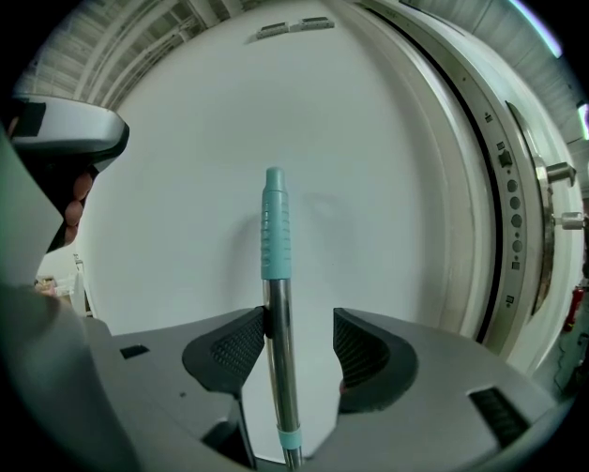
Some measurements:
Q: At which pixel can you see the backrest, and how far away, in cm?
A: Backrest not visible.
Q: Do you have the teal grip in sight?
A: Yes.
